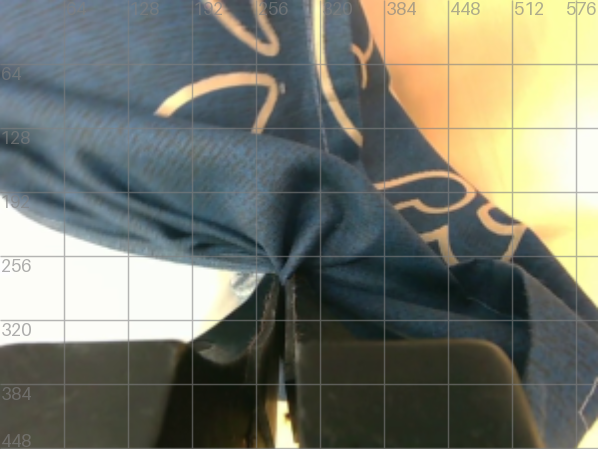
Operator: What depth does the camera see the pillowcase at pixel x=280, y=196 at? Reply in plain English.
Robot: In camera coordinates, the pillowcase at pixel x=280, y=196 has a depth of 12.2cm.
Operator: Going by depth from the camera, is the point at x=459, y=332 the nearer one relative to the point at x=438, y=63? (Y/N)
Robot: Y
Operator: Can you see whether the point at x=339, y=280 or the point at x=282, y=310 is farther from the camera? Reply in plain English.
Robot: Of the point at x=339, y=280 and the point at x=282, y=310, the camera is farther from the point at x=339, y=280.
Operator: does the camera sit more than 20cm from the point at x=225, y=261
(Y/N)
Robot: N
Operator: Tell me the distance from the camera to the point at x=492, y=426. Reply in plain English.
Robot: The point at x=492, y=426 has a depth from the camera of 2.9cm.
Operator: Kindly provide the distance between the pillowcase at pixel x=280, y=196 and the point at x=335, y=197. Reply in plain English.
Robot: The pillowcase at pixel x=280, y=196 and the point at x=335, y=197 sit about 2.0cm from each other.
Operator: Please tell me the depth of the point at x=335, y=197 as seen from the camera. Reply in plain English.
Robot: Measured from the camera, the point at x=335, y=197 is 12.8cm away.
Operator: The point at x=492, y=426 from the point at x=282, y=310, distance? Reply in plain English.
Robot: A straight line from the point at x=492, y=426 to the point at x=282, y=310 would be 7.7cm long.
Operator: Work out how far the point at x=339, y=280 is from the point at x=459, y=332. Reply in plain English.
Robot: The vector from the point at x=339, y=280 to the point at x=459, y=332 has a length of 4.3cm.
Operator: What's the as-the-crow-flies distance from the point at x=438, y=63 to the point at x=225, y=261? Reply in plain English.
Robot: The straight-line distance between the point at x=438, y=63 and the point at x=225, y=261 is 22.9cm.
